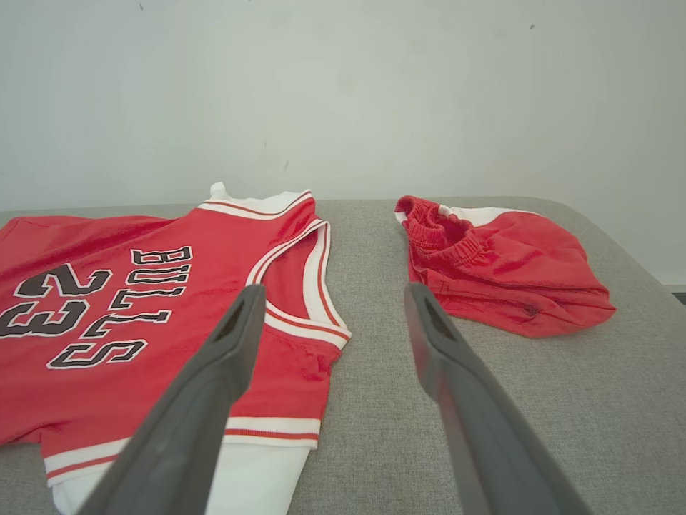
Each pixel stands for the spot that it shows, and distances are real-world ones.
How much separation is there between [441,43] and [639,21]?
28.7 centimetres

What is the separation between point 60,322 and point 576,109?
725 mm

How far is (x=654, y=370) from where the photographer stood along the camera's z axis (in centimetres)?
26.0

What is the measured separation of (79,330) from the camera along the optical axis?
0.912 ft

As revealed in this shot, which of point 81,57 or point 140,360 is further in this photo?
point 81,57

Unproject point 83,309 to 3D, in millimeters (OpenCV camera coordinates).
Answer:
(-223, 44, 296)

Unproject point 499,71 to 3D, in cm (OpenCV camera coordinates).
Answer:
(23.8, -28.2, 52.4)

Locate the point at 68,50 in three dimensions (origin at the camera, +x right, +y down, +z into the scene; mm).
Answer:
(-422, -318, 518)

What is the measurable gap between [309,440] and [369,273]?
0.16m

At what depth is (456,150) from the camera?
594mm

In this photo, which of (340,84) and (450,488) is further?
(340,84)

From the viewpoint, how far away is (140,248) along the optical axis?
14.36 inches

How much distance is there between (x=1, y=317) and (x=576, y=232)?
60.9 cm

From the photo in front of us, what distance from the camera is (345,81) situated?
21.17 inches

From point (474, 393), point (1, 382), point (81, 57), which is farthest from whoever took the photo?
point (81, 57)

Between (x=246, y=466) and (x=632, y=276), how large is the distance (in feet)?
1.31

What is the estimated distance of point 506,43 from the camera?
50.1 cm

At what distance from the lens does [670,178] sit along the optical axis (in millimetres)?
610

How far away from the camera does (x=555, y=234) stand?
1.080 ft

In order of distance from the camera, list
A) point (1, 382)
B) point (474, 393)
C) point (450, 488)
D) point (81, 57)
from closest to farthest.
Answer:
1. point (474, 393)
2. point (450, 488)
3. point (1, 382)
4. point (81, 57)

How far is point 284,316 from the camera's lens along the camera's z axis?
278mm

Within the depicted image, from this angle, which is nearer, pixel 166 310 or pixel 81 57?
pixel 166 310

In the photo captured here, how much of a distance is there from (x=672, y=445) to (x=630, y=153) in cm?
55.8
